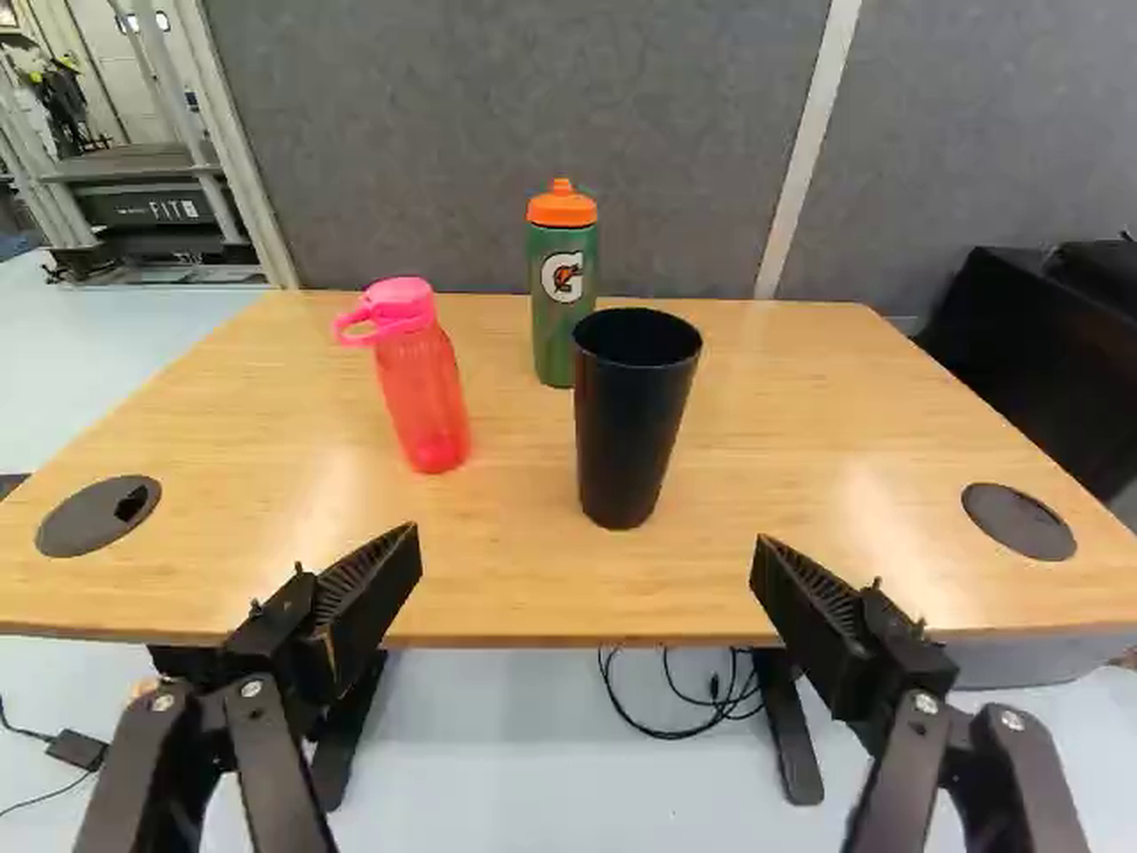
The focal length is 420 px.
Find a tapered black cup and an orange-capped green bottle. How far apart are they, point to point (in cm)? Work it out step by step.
Tapered black cup: pixel (629, 429), depth ≈ 29.2 cm
Orange-capped green bottle: pixel (558, 311), depth ≈ 46.9 cm
Offset across the image ≈ 14.9 cm
Depth offset = 46.9 - 29.2 = 17.7 cm
Total distance = √(offset across the image² + depth offset²) = √(14.9² + 17.7²) = 23.1 cm
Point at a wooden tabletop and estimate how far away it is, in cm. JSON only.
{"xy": [249, 429], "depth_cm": 46.3}
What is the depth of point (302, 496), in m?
0.39
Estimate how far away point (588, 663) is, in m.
0.94
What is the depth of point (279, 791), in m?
0.08
